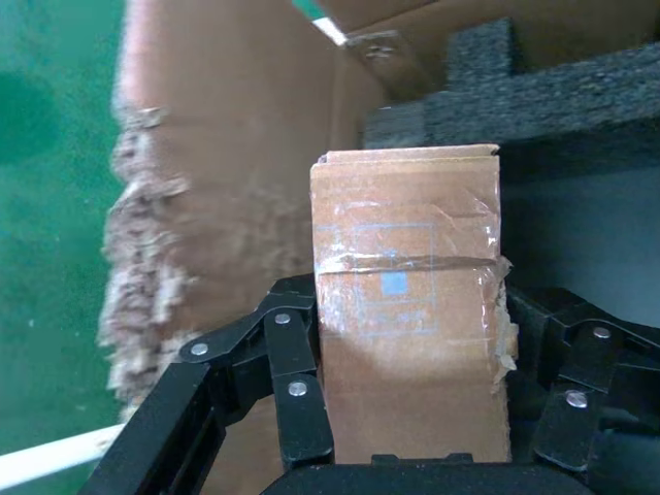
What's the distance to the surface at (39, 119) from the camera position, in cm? 42.5 centimeters.
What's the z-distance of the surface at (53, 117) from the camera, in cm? 43.3 centimeters.
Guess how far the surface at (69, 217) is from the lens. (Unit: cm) 43.2 centimeters.
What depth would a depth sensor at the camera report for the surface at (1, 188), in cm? 39.4 centimeters.
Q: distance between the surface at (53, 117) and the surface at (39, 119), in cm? 1.2 centimeters.
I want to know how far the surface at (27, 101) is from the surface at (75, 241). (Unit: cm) 12.9 centimeters.
